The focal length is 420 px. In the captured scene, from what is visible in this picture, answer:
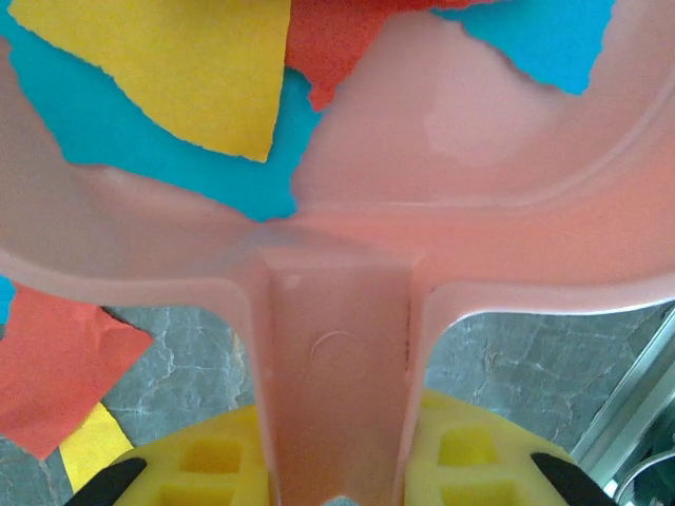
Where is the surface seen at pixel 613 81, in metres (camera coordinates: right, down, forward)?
(0.051, -0.031, 0.075)

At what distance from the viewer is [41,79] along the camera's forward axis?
0.08 metres

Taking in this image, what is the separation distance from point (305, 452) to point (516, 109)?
74 millimetres

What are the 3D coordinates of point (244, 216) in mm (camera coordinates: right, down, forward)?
(-18, -7, 83)

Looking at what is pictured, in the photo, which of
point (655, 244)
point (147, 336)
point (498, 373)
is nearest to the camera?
point (655, 244)

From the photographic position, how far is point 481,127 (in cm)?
8.0

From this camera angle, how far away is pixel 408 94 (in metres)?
0.08

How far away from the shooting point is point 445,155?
82 millimetres

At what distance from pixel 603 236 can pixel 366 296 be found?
0.04 metres

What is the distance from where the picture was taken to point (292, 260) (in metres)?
0.06

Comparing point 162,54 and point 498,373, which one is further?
point 498,373

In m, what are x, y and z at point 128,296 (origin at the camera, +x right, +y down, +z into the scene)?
(-0.029, 0.006, 0.058)

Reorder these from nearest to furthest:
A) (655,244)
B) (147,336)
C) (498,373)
(655,244), (147,336), (498,373)

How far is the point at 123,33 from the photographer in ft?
0.24

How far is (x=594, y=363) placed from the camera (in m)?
0.20

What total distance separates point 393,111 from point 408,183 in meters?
0.01

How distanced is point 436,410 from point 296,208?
0.153ft

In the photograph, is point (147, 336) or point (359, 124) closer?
point (359, 124)

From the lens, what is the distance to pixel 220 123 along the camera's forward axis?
0.08m

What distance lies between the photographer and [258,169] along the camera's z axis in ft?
0.27

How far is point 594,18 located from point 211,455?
10.0 cm

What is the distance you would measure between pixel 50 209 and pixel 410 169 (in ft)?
0.22
